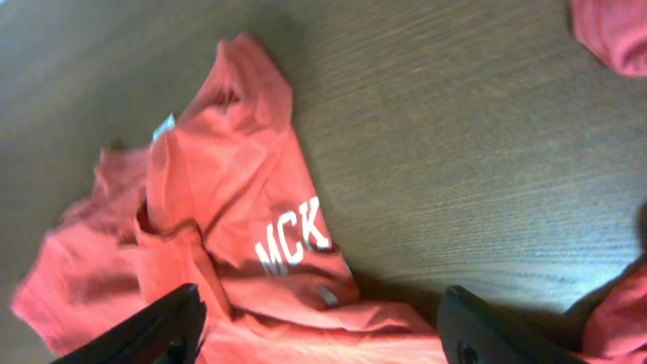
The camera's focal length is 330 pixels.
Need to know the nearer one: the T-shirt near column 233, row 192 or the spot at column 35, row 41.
The T-shirt near column 233, row 192 is the nearer one.

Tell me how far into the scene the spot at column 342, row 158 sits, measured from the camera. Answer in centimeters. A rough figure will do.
Approximately 26 centimeters.

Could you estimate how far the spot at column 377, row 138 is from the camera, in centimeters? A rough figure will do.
I'd estimate 25 centimeters.

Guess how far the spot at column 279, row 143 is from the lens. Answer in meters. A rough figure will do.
About 0.26 meters.

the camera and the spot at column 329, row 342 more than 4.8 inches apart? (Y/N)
Y

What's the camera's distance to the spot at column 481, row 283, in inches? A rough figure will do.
Looks like 9 inches.

